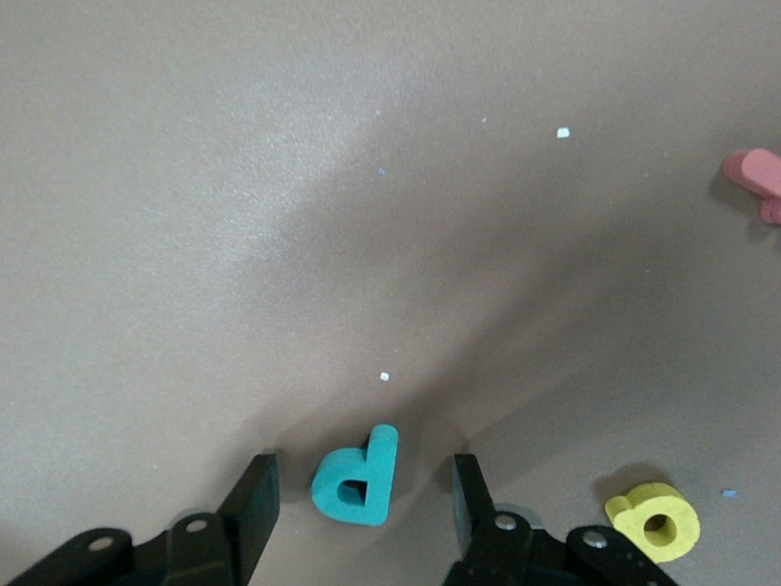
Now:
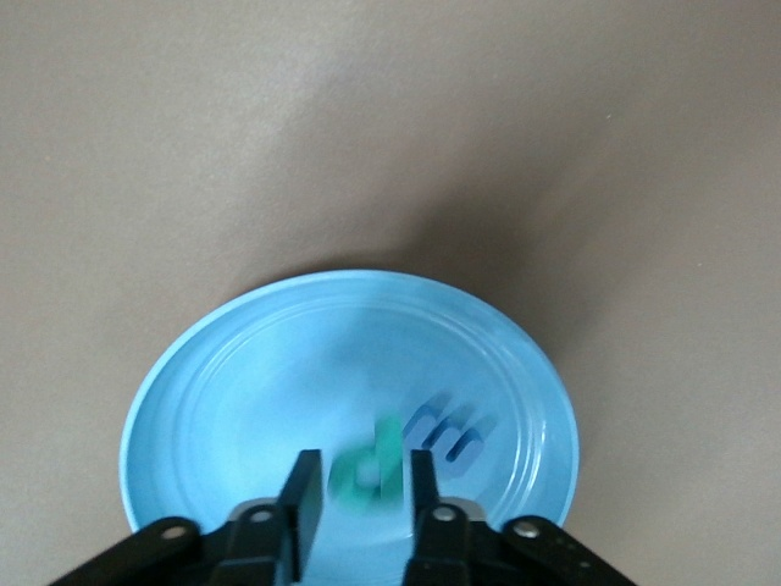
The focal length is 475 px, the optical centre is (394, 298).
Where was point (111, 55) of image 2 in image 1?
out of view
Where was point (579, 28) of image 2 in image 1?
[115, 373]
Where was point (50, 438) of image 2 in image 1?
out of view
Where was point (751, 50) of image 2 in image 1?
[331, 430]
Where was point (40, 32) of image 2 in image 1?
out of view
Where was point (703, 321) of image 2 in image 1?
out of view
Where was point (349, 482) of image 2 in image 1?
moved
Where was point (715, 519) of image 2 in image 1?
out of view
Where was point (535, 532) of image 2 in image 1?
on the gripper
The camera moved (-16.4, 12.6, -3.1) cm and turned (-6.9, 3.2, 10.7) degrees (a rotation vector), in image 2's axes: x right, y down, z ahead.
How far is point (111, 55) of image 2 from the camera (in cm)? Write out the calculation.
Match in image 1: out of view, so can't triangulate
Depth ≈ 17.0 cm
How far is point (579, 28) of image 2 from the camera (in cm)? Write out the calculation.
Match in image 1: (115, 373)
Lens distortion: small
Corrected for the turn = (115, 373) rotated by (6.9, -3.2, -10.7) degrees = (98, 371)
Disparity in x = 98 - 579 = -481 px
Pixels from centre = 98 - 394 = -296 px
Depth = (focal length × move right - pixels from centre × move ahead) / disparity = (475 × (-16.4) - (-296) × (-3.1)) / (-481) = (-7790 - 917.6) / (-481) = -8707.6 / (-481) = 18.1 cm
